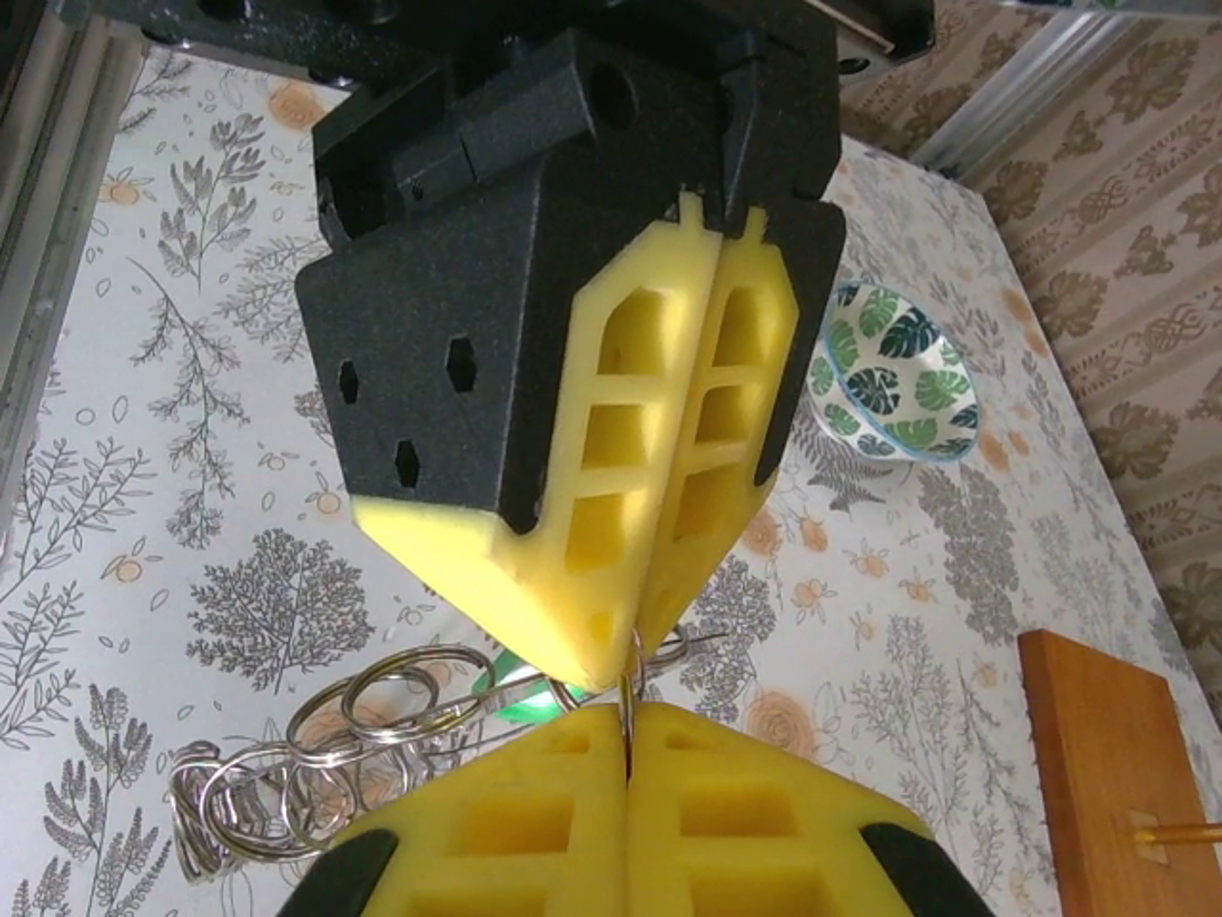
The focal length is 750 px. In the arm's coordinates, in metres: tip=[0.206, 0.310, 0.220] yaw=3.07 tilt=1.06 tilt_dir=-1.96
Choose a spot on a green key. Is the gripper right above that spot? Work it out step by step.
Green key: at (512, 675)
Where the gripper would land: (331, 847)
Offset right in the image: about 0.055 m
Offset up in the image: about 0.060 m
Image right, in the arm's axes = (cos(yaw), sin(yaw)) = (cos(3.07), sin(3.07)) = (-0.997, 0.072)
Image up, in the arm's axes = (-sin(yaw), cos(yaw)) = (-0.072, -0.997)
Move = offset right * image right + offset up * image up = 0.055 * (-0.997, 0.072) + 0.060 * (-0.072, -0.997) = (-0.059, -0.056) m
Target = tip + move = (0.206, 0.310) + (-0.059, -0.056) = (0.147, 0.254) m
Length of the move = sqrt((-0.059)^2 + (-0.056)^2) = 0.081 m
Lined up (within 0.02 m)? 0.081 >= 0.02, so no
